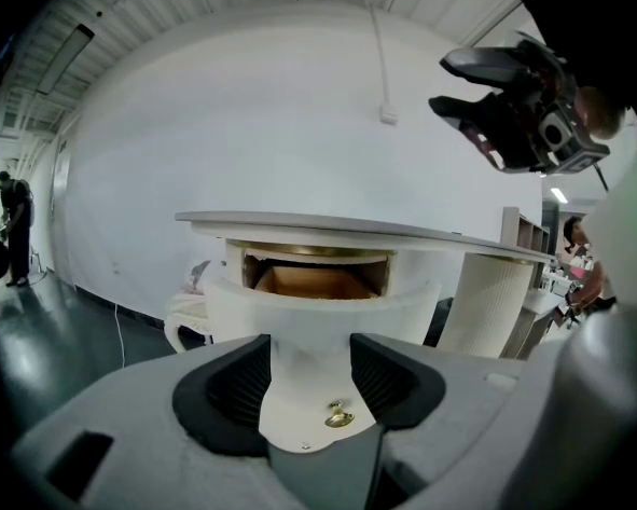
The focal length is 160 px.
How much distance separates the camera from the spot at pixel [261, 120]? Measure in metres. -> 0.633 metres.
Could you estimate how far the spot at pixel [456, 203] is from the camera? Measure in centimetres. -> 76.4 centimetres.
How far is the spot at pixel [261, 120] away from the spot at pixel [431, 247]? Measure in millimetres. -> 893 millimetres.
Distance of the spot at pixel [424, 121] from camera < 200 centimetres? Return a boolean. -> True
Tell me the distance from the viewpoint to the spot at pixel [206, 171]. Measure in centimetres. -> 66.3 centimetres.
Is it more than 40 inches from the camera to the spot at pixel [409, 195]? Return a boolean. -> False
